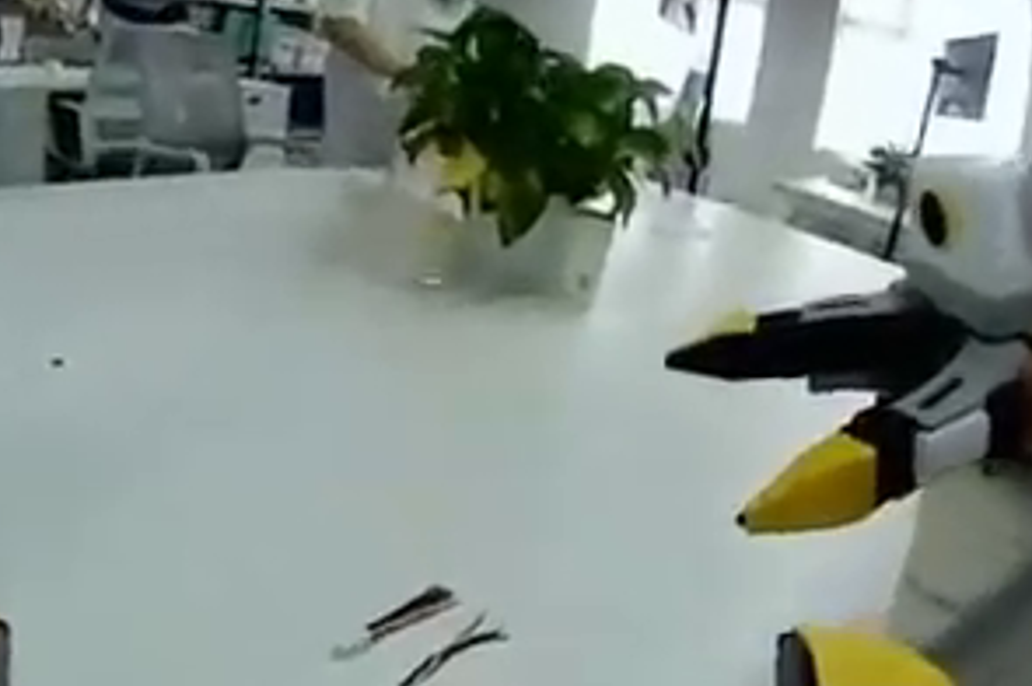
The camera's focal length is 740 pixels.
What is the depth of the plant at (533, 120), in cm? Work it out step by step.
Physical size ≈ 31.6 cm
Opposite edges: (441, 38), (632, 208)
Size in pixels = sqrt((632 - 441)^2 + (208 - 38)^2) = 256 px
Depth = focal length * physical size / size in pixels = 740 * 31.6 / 256 = 91.3 cm
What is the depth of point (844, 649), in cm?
8.8
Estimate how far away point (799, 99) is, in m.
5.01
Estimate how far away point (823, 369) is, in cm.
29.0
